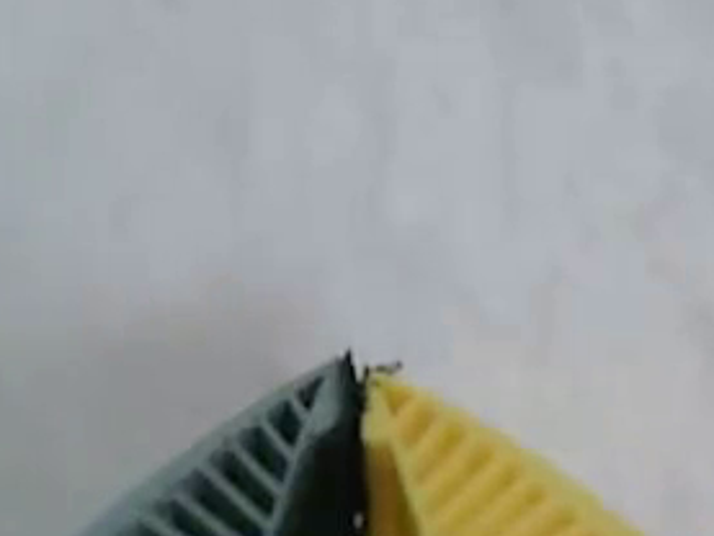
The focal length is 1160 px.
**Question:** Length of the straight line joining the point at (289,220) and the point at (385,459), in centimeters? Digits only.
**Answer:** 4

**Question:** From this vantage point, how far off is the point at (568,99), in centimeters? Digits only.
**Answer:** 15

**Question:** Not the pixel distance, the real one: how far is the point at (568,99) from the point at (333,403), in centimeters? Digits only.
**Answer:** 5

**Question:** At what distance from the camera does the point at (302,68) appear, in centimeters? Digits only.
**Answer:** 15

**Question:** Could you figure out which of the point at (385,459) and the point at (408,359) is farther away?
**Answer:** point at (408,359)

